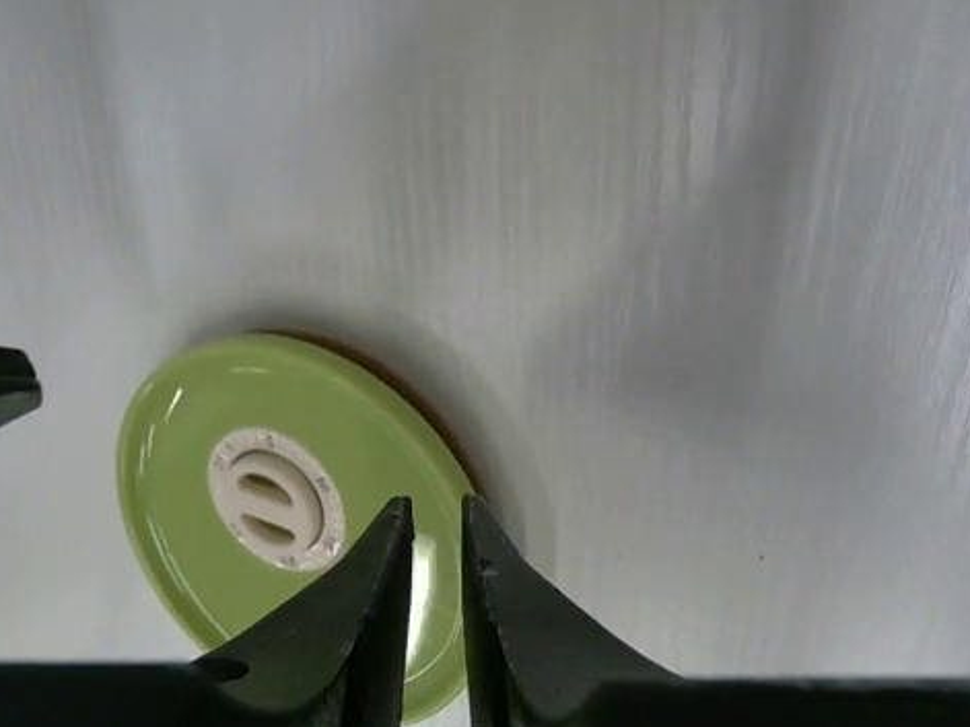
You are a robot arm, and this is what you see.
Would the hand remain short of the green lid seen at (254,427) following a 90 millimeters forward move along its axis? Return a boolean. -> False
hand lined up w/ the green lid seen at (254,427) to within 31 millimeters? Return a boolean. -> False
